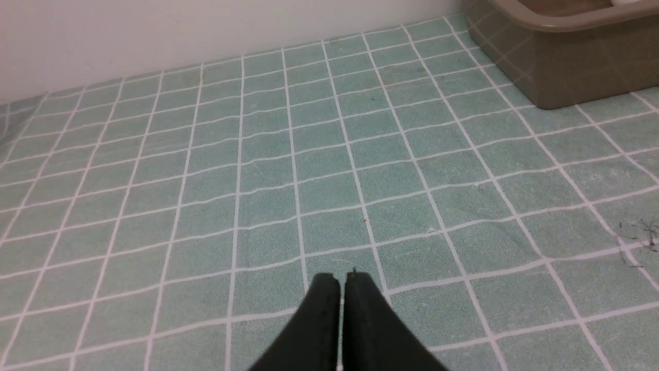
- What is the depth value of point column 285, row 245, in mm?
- 317 mm
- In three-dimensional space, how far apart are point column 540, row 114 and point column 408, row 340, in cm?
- 35.5 cm
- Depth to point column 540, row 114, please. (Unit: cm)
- 38.8 cm
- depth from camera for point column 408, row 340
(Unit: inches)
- 3.3 in
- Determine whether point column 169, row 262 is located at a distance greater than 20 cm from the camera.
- Yes
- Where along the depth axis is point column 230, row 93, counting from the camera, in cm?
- 48.8 cm
